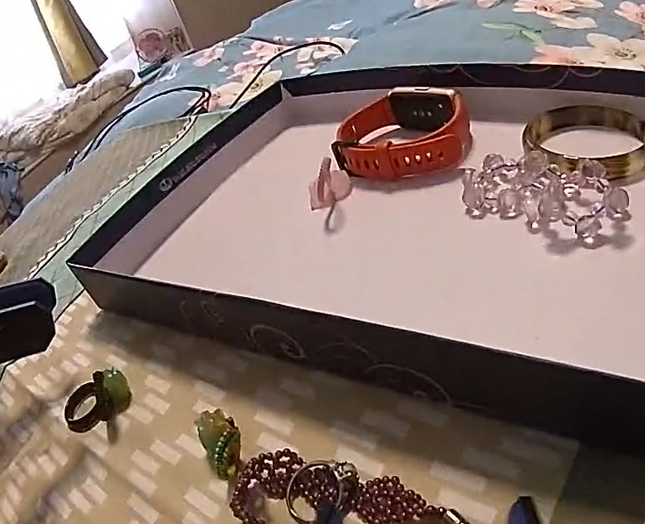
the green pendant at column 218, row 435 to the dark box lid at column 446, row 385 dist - 0.072 m.
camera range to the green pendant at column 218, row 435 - 0.159 m.
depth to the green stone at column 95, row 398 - 0.212 m.
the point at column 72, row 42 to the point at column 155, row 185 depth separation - 1.954 m.
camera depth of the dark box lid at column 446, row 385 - 0.139 m.
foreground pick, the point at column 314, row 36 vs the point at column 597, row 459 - The point at column 597, row 459.
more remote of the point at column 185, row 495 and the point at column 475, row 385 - The point at column 185, row 495.
